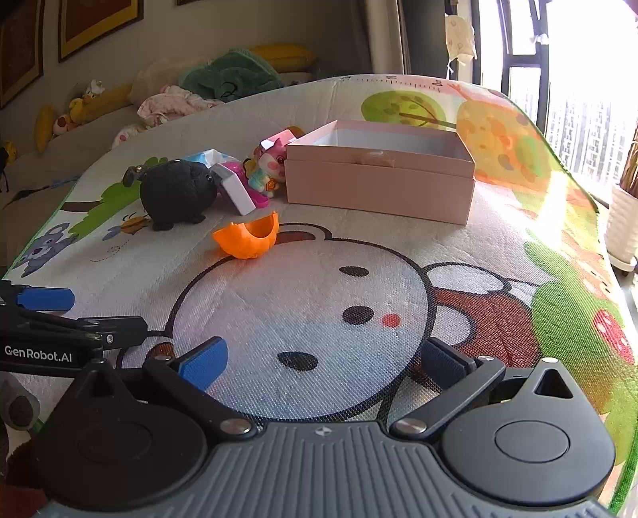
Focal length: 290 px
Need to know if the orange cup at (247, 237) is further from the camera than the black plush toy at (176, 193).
No
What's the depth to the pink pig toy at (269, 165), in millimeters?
The pink pig toy at (269, 165) sits about 321 mm away.
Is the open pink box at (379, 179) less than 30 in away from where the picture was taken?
Yes
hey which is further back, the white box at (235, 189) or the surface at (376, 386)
The white box at (235, 189) is more distant.
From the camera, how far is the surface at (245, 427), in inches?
The depth is 2.2 in.
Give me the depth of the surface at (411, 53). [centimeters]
Close to 82.3 cm.
